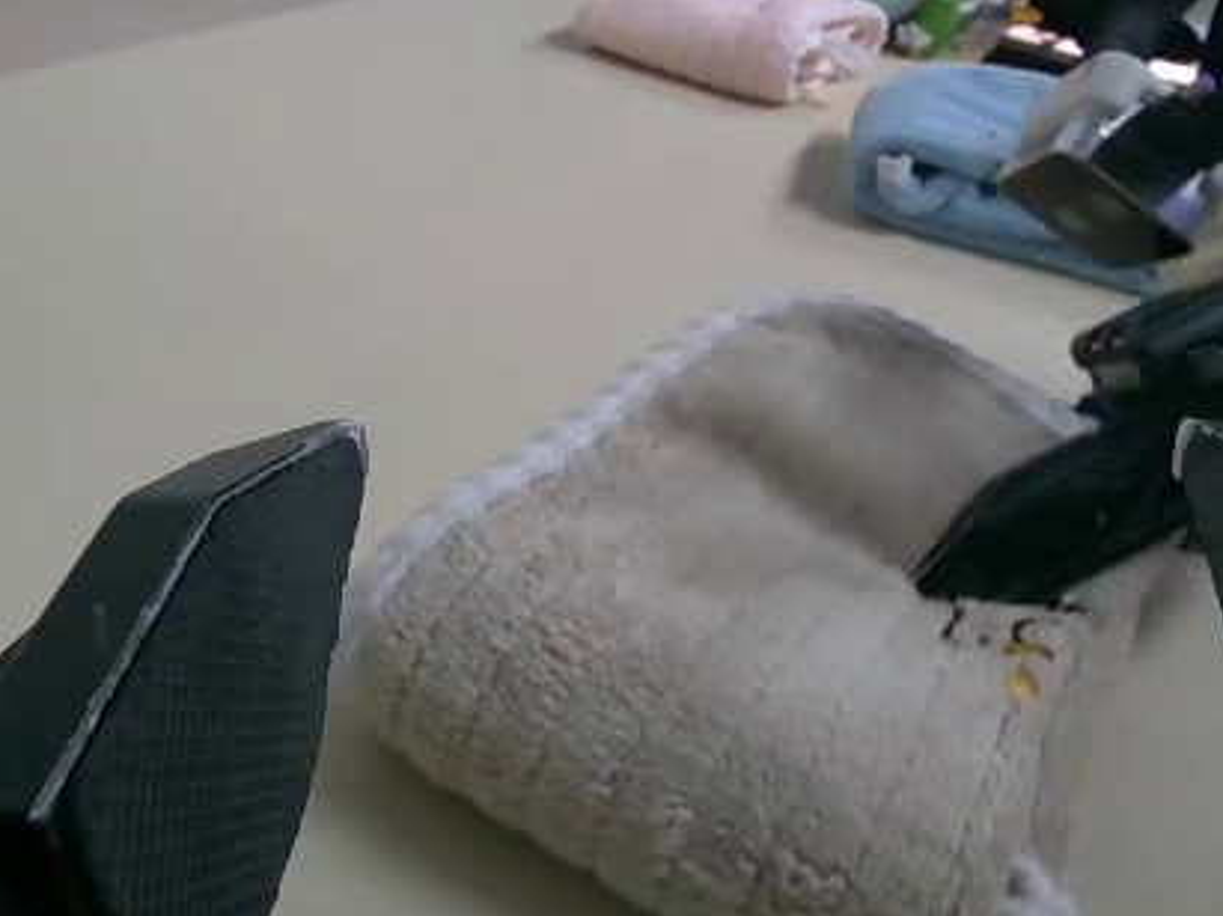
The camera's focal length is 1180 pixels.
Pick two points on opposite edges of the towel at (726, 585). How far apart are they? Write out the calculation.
Actual span ≈ 11.8 cm
Opposite edges: (507, 459), (1076, 788)
Apparent span = √((1076 - 507)² + (788 - 459)²) = 657 px
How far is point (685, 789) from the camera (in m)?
0.175
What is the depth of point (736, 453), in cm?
25.9
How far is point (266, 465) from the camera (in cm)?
8.5
